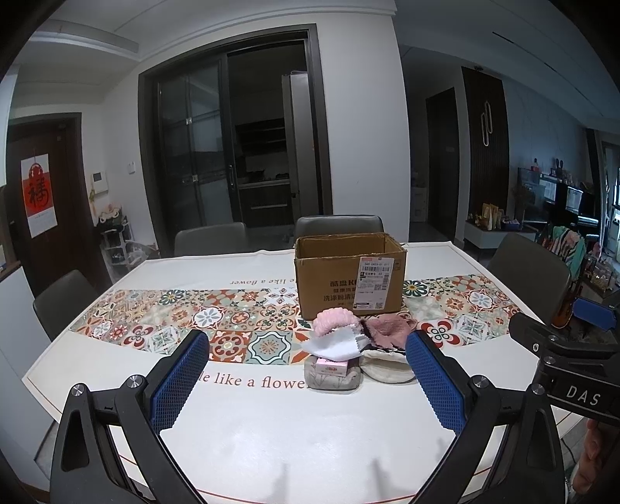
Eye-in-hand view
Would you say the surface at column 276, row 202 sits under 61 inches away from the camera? No.
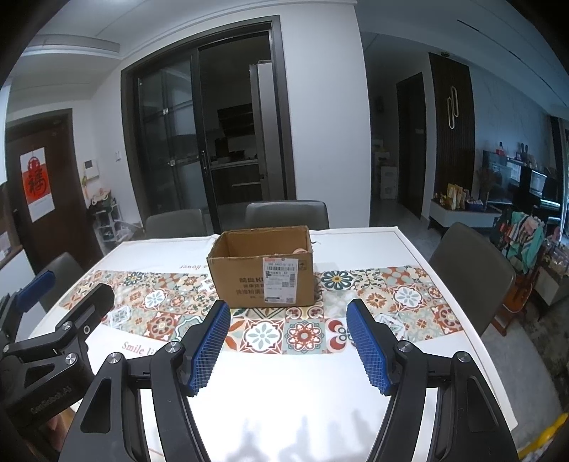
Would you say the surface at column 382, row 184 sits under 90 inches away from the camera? No.
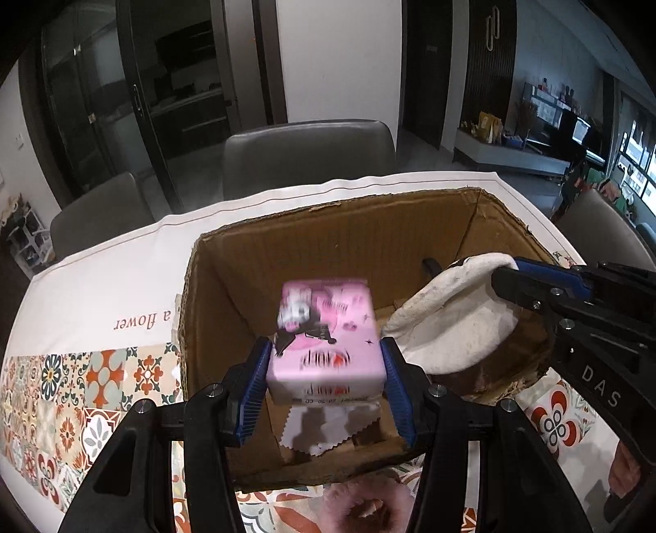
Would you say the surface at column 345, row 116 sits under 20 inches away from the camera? No.
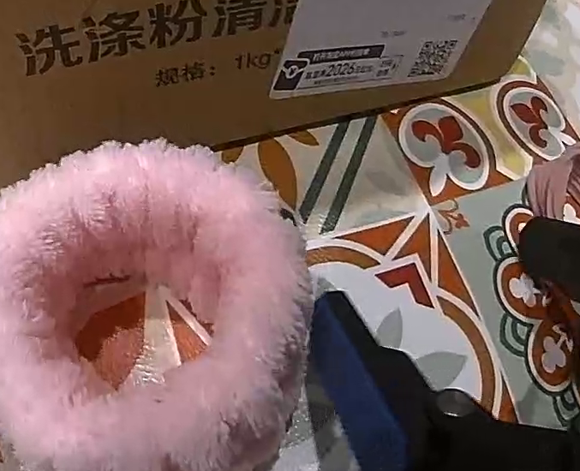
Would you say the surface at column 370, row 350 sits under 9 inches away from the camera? Yes.
